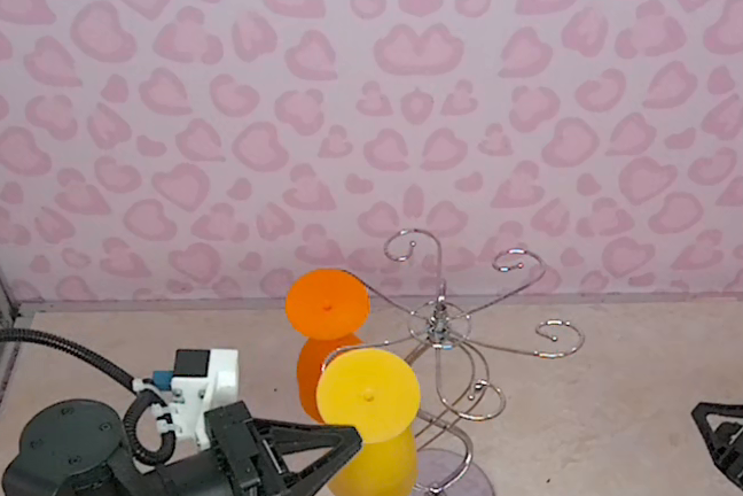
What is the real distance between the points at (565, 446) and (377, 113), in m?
0.472
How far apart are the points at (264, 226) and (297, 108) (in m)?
0.188
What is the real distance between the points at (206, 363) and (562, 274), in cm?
75.1
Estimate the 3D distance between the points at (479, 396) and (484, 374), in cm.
3.3
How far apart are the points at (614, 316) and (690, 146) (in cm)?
25.6
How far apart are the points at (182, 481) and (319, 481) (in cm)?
9.2
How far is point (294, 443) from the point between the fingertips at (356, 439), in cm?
4.4
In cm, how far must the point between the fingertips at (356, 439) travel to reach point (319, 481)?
4.6
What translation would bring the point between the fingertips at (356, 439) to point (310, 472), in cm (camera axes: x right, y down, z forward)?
-3.0, 2.0, -3.7
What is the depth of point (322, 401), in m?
0.623
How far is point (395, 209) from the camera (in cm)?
115.0
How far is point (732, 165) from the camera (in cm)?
109.7
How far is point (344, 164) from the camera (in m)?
1.091
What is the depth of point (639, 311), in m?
1.232
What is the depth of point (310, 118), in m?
1.045
